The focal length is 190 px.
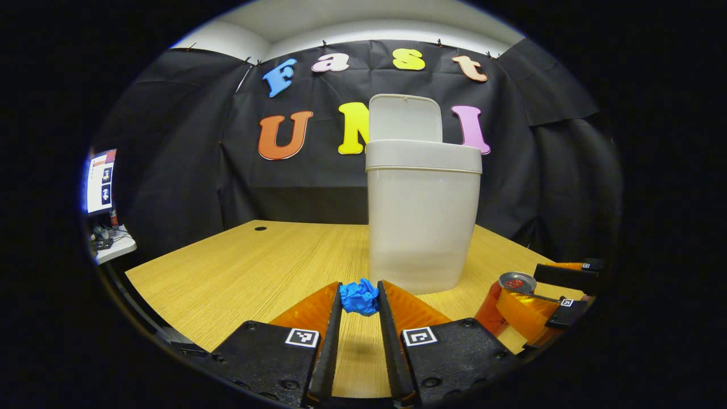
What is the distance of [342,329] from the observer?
0.711 ft

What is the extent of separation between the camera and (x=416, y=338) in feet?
0.20

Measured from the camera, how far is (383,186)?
25.7 centimetres

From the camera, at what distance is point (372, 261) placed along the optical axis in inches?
11.81

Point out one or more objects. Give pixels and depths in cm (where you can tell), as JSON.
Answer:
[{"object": "white bin", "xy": [423, 216], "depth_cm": 26.0}, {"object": "can", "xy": [489, 309], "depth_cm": 13.5}, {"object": "wooden table", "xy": [238, 267], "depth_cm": 35.8}, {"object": "monitor", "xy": [99, 180]}, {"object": "blue crumpled paper", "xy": [359, 297], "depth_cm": 12.2}, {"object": "side desk", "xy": [113, 247]}]

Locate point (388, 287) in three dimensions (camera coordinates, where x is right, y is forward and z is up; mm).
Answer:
(22, 137, -75)

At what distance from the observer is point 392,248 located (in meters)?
0.28

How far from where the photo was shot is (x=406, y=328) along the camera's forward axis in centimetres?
7.6

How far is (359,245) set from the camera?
1.832 ft

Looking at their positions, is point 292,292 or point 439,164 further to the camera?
point 292,292

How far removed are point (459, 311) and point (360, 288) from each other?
23.9cm

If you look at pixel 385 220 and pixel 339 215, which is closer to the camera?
pixel 385 220

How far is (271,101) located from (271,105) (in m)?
0.04

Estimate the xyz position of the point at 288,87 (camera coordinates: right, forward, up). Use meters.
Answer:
(-0.401, 0.719, 0.750)

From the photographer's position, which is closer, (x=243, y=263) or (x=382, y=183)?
(x=382, y=183)

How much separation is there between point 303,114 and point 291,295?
0.86 meters

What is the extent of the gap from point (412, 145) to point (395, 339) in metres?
0.25

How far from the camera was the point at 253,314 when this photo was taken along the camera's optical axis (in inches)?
8.44
